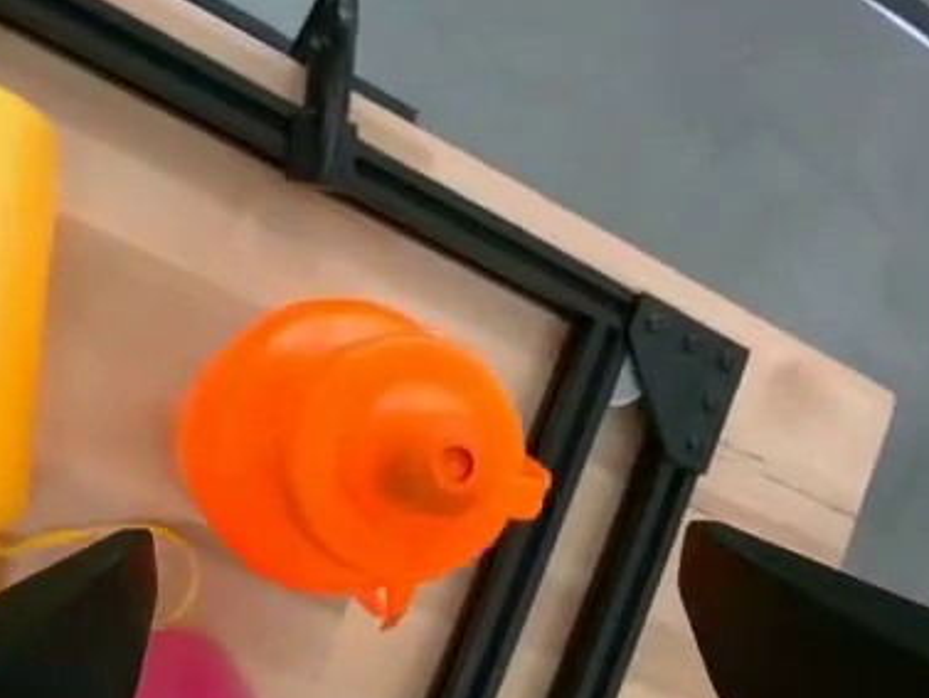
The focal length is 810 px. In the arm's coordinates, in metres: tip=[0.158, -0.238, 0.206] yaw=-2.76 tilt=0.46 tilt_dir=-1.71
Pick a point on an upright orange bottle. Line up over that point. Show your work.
Upright orange bottle: at (365, 477)
Where the gripper would land: (377, 546)
Offset right in the image ≈ -0.003 m
Offset up in the image ≈ 0.012 m
Image right, in the arm's axes = (cos(yaw), sin(yaw)) = (cos(-2.76), sin(-2.76)) = (-0.928, -0.372)
Image up, in the arm's axes = (-sin(yaw), cos(yaw)) = (0.372, -0.928)
Move = offset right × image right + offset up × image up = -0.003 × (-0.928, -0.372) + 0.012 × (0.372, -0.928) = (0.007, -0.010) m
Target = tip + move = (0.158, -0.238) + (0.007, -0.010) = (0.165, -0.248) m
Length of the move = √(0.007² + (-0.010)²) = 0.012 m
Lined up before the move (within 0.02 m)? 0.012 < 0.02, so yes
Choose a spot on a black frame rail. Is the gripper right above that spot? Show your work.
Black frame rail: at (494, 600)
Where the gripper would land: (377, 546)
Offset right in the image ≈ 0.094 m
Offset up in the image ≈ -0.041 m
Image right, in the arm's axes = (cos(yaw), sin(yaw)) = (cos(-2.76), sin(-2.76)) = (-0.928, -0.372)
Image up, in the arm's axes = (-sin(yaw), cos(yaw)) = (0.372, -0.928)
Move = offset right × image right + offset up × image up = 0.094 × (-0.928, -0.372) + (-0.041) × (0.372, -0.928) = (-0.102, 0.003) m
Target = tip + move = (0.158, -0.238) + (-0.102, 0.003) = (0.056, -0.235) m
Length of the move = √((-0.102)² + 0.003²) = 0.102 m
Lined up (within 0.02 m)? 0.102 ≥ 0.02, so no
